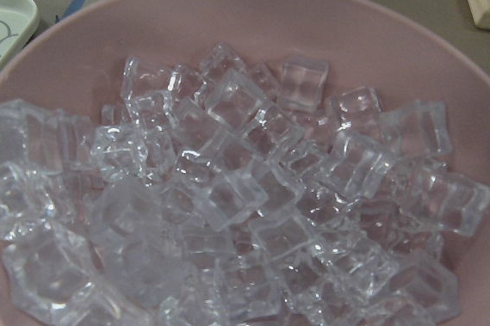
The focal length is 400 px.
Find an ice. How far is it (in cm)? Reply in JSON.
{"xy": [303, 73], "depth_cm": 20.8}
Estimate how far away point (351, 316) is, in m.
0.15
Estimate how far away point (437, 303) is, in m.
0.14
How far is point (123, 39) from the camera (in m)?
0.20
